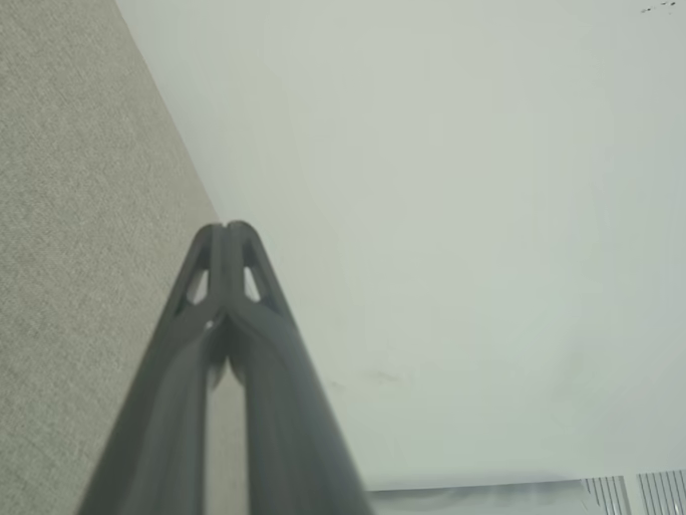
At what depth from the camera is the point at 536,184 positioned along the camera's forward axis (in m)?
0.74

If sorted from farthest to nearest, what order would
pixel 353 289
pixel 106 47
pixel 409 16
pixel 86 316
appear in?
pixel 353 289
pixel 409 16
pixel 106 47
pixel 86 316

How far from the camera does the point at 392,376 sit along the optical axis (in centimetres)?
102.6

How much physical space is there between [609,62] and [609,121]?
0.08 metres

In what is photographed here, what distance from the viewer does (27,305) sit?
0.635 ft

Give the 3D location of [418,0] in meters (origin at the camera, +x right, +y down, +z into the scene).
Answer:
(0.085, -0.287, 0.547)

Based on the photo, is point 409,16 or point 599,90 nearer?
point 409,16

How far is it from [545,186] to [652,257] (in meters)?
0.24

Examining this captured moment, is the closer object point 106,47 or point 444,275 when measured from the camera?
point 106,47

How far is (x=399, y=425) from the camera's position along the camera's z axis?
1.15 m

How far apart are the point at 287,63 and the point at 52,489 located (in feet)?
1.67

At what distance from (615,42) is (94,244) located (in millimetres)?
626

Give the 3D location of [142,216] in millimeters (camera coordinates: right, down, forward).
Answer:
(-132, -27, 311)

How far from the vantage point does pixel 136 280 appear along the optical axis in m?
0.29

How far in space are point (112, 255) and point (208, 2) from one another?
1.263ft

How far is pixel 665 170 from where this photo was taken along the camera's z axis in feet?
2.44

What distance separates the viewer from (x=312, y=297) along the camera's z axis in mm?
858

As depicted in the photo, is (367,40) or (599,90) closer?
(367,40)

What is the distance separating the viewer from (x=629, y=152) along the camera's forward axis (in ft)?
2.35

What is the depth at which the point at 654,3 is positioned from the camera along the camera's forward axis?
1.911ft

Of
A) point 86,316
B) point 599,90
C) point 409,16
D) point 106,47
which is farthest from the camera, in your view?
point 599,90

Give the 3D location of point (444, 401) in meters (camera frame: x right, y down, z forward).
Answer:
(0.199, 0.287, 1.094)

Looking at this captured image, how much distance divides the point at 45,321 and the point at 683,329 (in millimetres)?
1000
